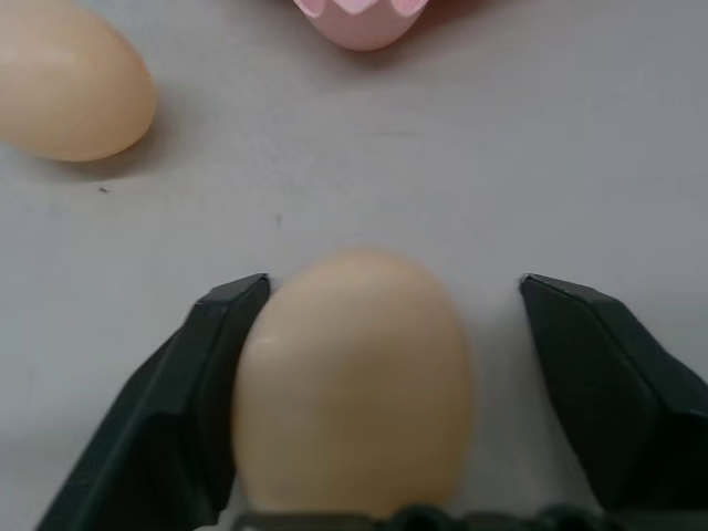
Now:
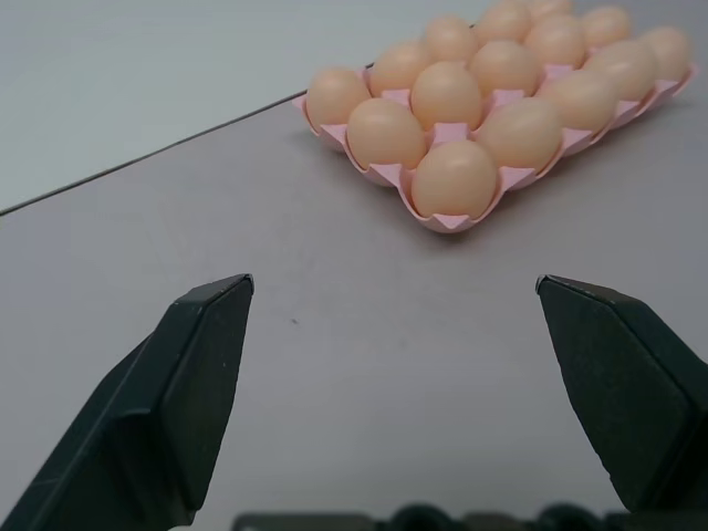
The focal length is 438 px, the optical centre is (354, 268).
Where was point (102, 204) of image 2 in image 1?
out of view
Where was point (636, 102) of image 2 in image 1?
out of view
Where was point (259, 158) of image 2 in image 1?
out of view
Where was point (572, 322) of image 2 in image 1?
on the gripper
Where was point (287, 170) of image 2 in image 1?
out of view
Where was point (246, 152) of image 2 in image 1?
out of view
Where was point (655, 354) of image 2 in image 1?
on the gripper
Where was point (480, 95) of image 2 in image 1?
out of view
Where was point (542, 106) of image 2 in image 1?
out of view
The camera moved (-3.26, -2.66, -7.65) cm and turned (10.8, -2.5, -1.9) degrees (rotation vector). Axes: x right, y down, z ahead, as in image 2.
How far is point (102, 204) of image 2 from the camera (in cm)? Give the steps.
In image 1: out of view, so can't triangulate
Depth by eye ≈ 24.7 cm
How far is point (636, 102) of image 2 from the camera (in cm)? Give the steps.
In image 1: out of view, so can't triangulate
Depth by eye ≈ 24.2 cm
